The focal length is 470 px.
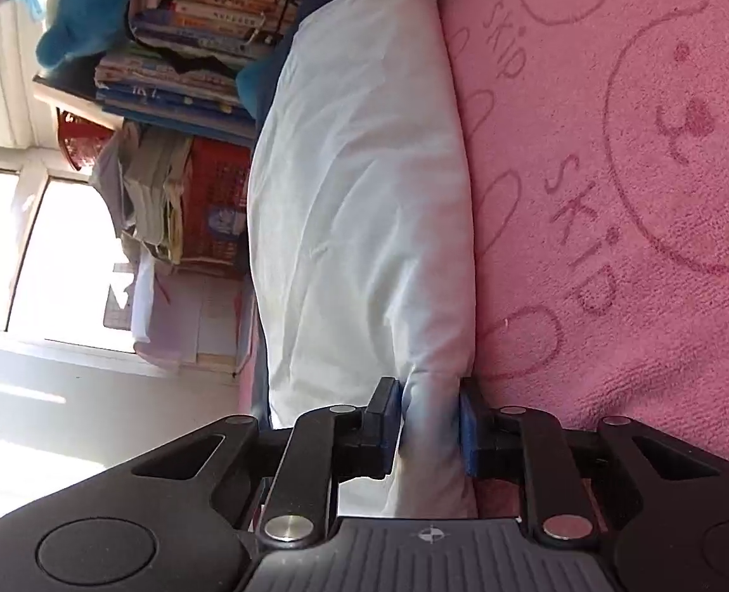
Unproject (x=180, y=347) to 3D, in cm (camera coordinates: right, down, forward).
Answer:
(-34.5, 9.7, 84.1)

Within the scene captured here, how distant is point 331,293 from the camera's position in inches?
6.41

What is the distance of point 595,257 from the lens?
121 millimetres

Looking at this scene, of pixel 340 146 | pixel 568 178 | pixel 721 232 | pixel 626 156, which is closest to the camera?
pixel 721 232

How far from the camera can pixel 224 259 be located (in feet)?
2.697

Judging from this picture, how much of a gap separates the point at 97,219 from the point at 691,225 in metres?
1.057

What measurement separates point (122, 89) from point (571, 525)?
636mm

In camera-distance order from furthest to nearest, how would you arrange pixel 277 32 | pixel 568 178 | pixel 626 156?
1. pixel 277 32
2. pixel 568 178
3. pixel 626 156

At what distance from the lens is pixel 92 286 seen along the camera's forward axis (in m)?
0.848

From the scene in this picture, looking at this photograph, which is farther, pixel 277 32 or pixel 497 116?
pixel 277 32

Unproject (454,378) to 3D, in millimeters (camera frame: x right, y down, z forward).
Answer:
(25, 23, 130)

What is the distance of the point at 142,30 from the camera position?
0.463 m

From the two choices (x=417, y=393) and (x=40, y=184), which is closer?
(x=417, y=393)

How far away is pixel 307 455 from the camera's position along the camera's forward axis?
0.256 feet

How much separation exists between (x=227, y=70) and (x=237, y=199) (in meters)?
0.225

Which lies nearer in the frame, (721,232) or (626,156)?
(721,232)

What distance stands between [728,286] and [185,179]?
60.3 centimetres

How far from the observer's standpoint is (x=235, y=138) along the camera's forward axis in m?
0.595

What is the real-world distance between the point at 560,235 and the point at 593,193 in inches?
0.69

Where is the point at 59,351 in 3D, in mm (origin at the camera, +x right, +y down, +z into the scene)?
(-567, 106, 744)

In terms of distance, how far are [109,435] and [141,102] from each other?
1.793 feet

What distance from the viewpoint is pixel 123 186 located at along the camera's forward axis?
0.632 metres

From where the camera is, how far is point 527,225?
15.1cm
